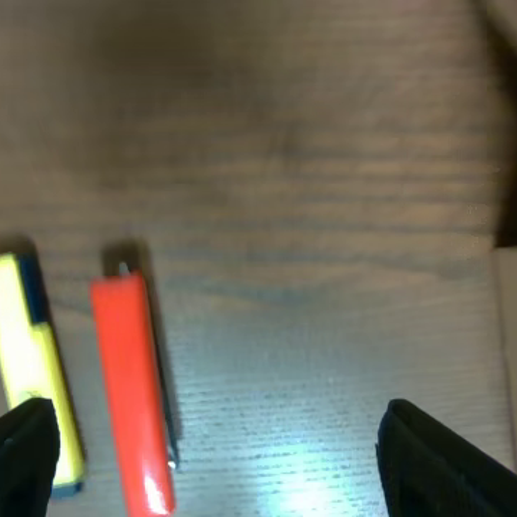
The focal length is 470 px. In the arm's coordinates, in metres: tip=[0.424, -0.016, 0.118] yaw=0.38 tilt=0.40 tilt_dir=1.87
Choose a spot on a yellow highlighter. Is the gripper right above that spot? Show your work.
Yellow highlighter: at (12, 277)
Spot straight below the gripper: (203, 312)
Offset right in the image ≈ -0.085 m
Offset up in the image ≈ 0.018 m
Image right, in the arm's axes = (cos(yaw), sin(yaw)) = (cos(0.38), sin(0.38)) = (0.929, 0.371)
Image up, in the arm's axes = (-sin(yaw), cos(yaw)) = (-0.371, 0.929)
Move = offset right · image right + offset up · image up = -0.085 · (0.929, 0.371) + 0.018 · (-0.371, 0.929) = (-0.086, -0.015) m
Goal = tip + move = (0.424, -0.016) + (-0.086, -0.015) = (0.338, -0.031) m
Distance to move = √((-0.086)² + (-0.015)²) = 0.087 m
Lined up (within 0.02 m)? 0.087 ≥ 0.02, so no
